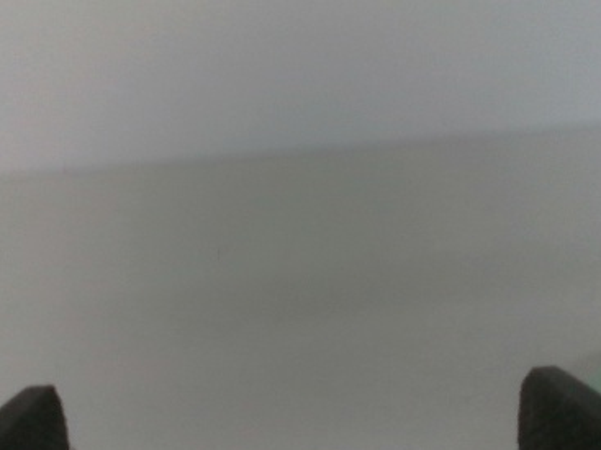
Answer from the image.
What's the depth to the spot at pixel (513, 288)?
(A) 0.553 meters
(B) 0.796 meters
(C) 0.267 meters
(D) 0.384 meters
(A) 0.553 meters
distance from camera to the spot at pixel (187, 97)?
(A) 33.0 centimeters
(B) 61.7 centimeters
(B) 61.7 centimeters
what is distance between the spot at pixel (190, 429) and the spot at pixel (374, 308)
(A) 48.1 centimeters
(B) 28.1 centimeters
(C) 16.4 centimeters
(C) 16.4 centimeters
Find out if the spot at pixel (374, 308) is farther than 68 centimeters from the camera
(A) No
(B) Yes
(A) No
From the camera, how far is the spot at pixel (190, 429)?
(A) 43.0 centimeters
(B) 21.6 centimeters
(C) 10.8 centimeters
(A) 43.0 centimeters
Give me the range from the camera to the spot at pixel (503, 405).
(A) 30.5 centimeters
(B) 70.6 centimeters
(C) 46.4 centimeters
(C) 46.4 centimeters
